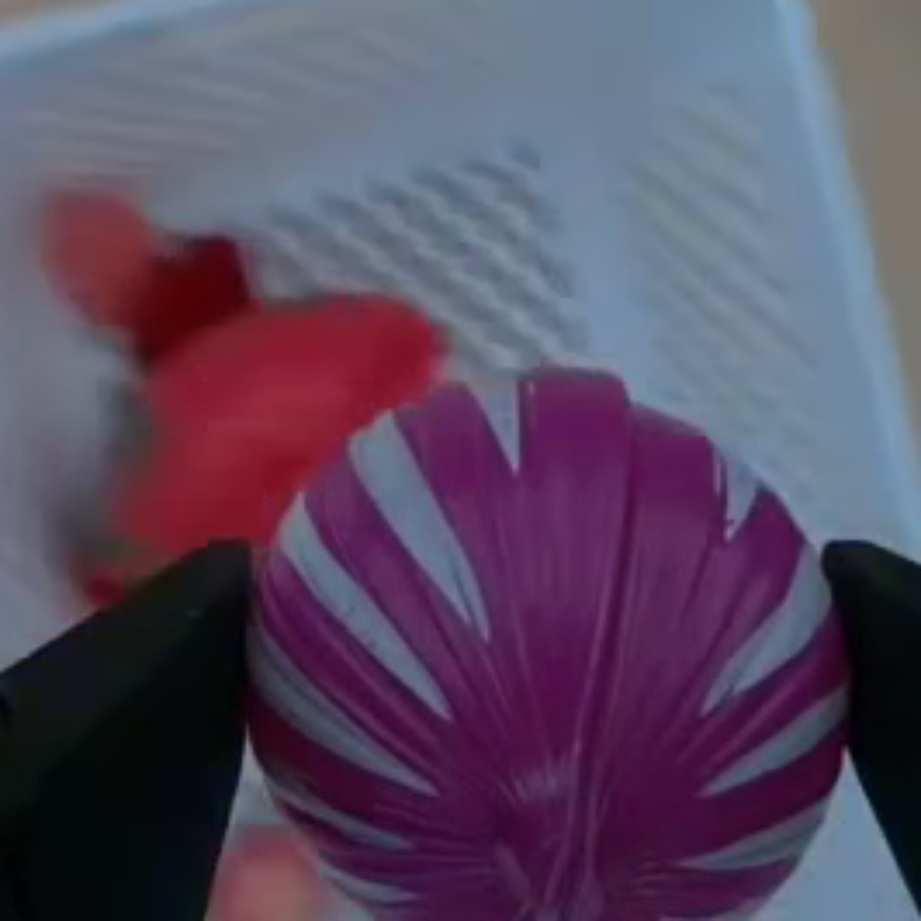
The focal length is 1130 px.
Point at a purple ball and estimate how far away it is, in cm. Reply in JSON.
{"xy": [548, 652], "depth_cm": 8.6}
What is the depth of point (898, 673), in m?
0.090
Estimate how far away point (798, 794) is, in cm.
9.1
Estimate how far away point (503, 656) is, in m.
0.087
